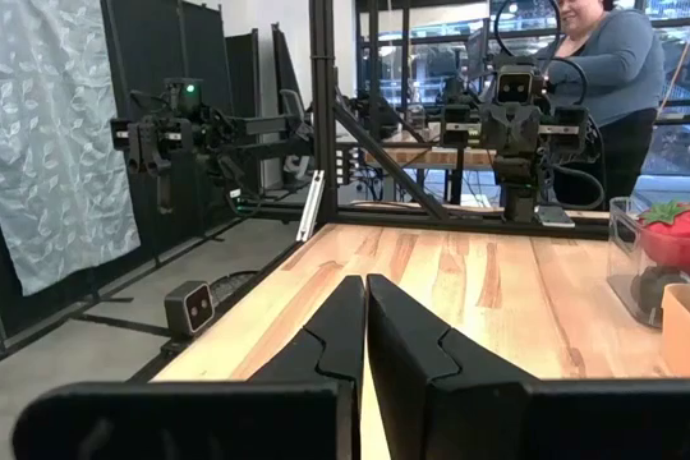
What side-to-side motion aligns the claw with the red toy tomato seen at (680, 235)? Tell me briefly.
Maybe 32.9 centimeters to the right.
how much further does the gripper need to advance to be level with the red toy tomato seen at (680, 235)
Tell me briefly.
The red toy tomato seen at (680, 235) is 27.9 centimeters ahead.
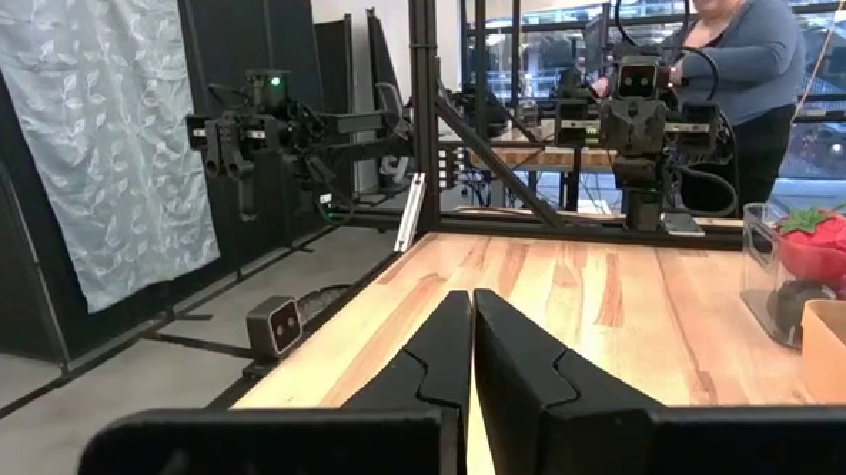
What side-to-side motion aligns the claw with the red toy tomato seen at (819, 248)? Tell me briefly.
Maybe 32.6 centimeters to the right.
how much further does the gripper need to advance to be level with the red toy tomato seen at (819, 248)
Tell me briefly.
The red toy tomato seen at (819, 248) is 27.8 centimeters ahead.
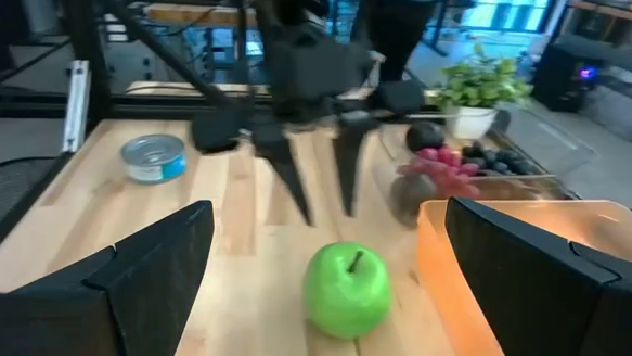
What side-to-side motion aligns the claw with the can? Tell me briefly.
Maybe 22.2 centimeters to the left.
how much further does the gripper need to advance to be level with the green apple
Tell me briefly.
The green apple is 13.0 centimeters ahead.
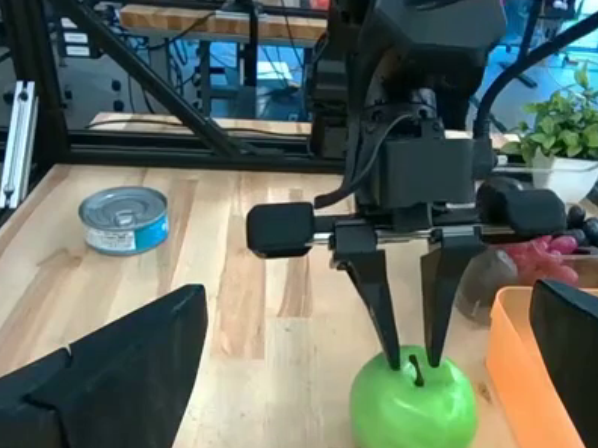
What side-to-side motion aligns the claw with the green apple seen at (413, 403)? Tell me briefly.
Maybe 3.5 centimeters to the right.
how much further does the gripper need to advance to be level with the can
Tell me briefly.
The can is 36.8 centimeters ahead.
